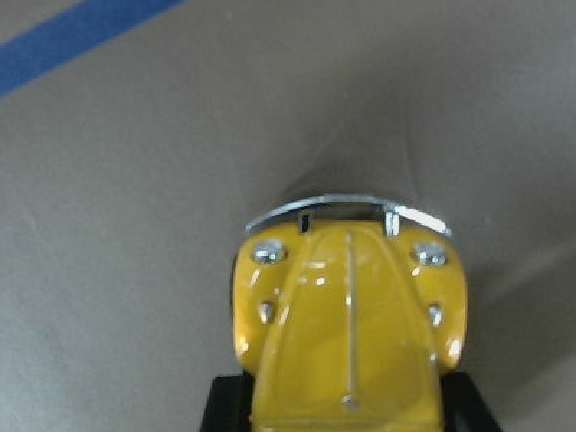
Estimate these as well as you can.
The spot at pixel (185,372) is how far from the camera (millimetres)? Answer in JSON. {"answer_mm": 176}
Let me know the depth of the spot at pixel (556,414). (Unit: millimetres) Answer in JSON. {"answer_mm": 168}
Depth reading at the car near (349,321) (millimetres)? Answer in JSON. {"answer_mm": 135}
Distance of the spot at pixel (331,154) from camera < 70 mm? Answer in JSON. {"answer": false}
Find the real distance, not the image one, between the spot at pixel (565,225) and the car near (349,321). (Unit: millimetres) Answer in JSON. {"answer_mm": 64}
For this image, determine the depth of the spot at pixel (173,88). (Unit: millimetres) Answer in JSON. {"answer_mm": 160}
